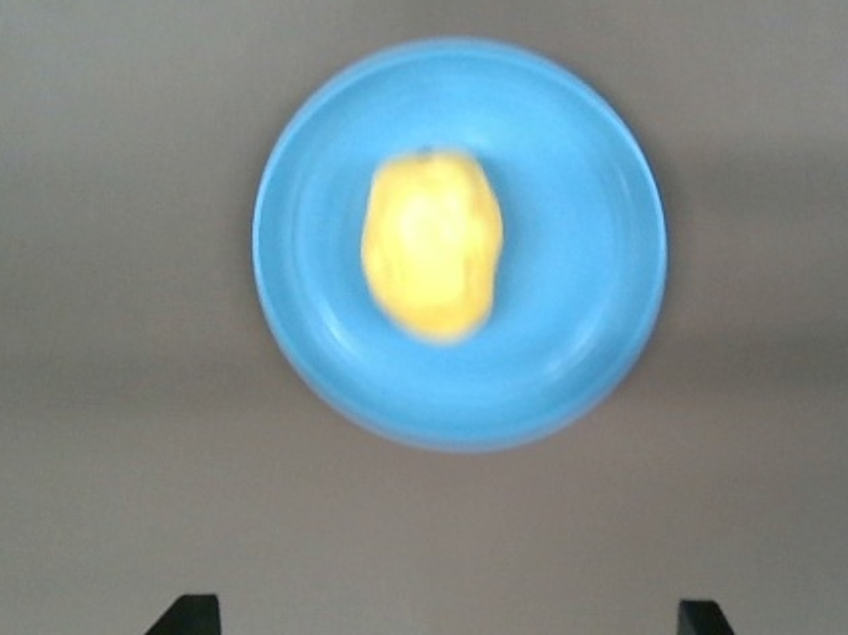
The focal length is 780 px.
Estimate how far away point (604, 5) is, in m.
0.358
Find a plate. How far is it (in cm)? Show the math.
Pixel: (568, 329)
Opposite edges: (253, 244), (664, 244)
Size in the image = 664 - 253 = 411 px
Physical size: about 19.9 cm
Distance from the camera = focal length * physical size / size in the image = 780 * 19.9 / 411 = 37.8 cm
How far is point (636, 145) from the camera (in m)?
0.380
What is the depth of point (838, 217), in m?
0.391
